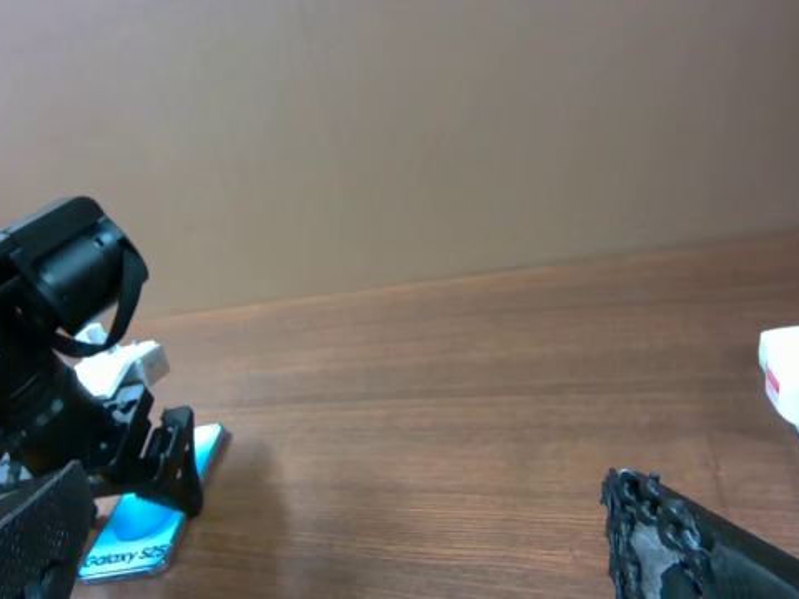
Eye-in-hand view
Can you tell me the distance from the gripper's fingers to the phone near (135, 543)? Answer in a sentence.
The phone near (135, 543) sits 333 millimeters from the gripper's fingertips.
